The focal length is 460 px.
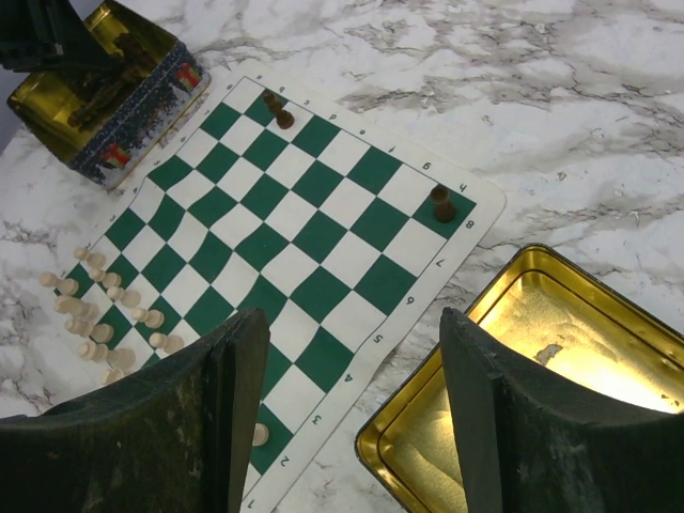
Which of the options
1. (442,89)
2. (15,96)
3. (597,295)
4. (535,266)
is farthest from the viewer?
(15,96)

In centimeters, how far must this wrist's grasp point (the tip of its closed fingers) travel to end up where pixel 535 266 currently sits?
20.6

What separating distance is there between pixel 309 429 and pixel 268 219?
7.17 inches

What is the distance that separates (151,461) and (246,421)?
54 mm

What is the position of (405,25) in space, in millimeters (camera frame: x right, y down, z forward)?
(63, -227, 452)

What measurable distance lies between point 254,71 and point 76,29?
17.2 centimetres

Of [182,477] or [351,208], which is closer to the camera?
[182,477]

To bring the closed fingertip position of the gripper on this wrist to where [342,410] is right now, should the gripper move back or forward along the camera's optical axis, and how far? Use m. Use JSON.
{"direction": "forward", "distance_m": 0.183}

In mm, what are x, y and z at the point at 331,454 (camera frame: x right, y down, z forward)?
(-7, 139, 324)

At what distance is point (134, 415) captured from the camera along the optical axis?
0.069 metres

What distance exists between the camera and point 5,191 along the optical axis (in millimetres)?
571

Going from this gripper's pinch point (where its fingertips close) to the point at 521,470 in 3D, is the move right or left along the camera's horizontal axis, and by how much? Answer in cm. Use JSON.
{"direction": "right", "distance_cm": 2.4}

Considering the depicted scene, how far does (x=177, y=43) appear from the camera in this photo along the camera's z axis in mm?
470

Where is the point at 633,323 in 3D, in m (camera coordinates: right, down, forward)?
(0.174, 0.040, 0.265)

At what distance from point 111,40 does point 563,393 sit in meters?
0.644

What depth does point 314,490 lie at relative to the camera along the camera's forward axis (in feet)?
1.049

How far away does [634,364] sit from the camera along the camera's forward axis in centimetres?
27.6

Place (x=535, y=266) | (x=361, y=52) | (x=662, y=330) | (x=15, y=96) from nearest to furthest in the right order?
1. (x=662, y=330)
2. (x=535, y=266)
3. (x=361, y=52)
4. (x=15, y=96)

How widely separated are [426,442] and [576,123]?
0.265 metres

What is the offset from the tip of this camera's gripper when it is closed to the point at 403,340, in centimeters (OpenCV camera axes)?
(4.2, 4.1, 18.7)

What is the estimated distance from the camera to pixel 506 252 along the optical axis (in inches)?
13.13

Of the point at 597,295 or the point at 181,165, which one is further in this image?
the point at 181,165

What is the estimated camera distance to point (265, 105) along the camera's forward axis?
47.4 centimetres

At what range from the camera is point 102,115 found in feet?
1.813

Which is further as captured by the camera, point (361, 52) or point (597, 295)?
point (361, 52)

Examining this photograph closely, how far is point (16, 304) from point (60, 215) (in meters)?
0.102

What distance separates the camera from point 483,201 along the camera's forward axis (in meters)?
0.353
